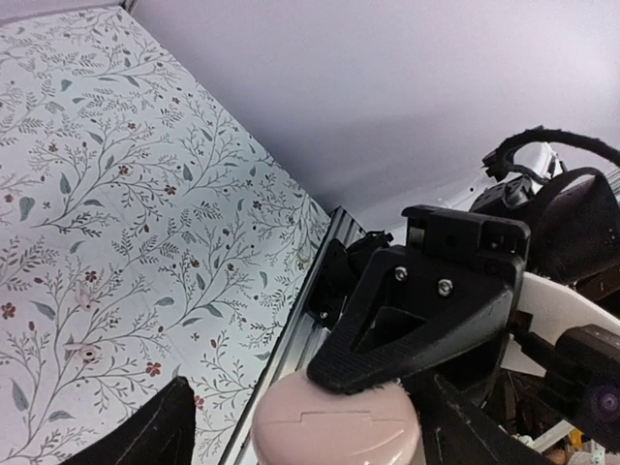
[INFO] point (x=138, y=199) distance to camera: 40 centimetres
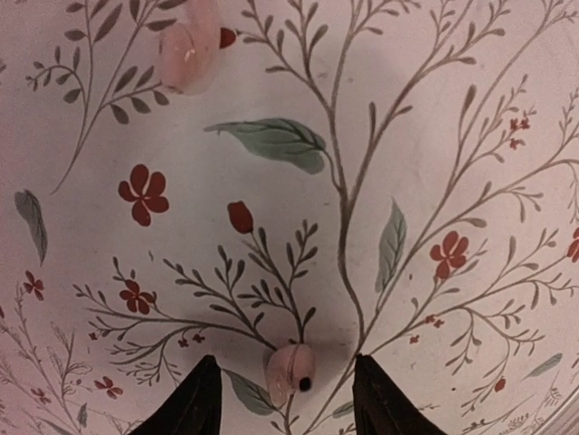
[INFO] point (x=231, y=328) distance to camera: 10 centimetres
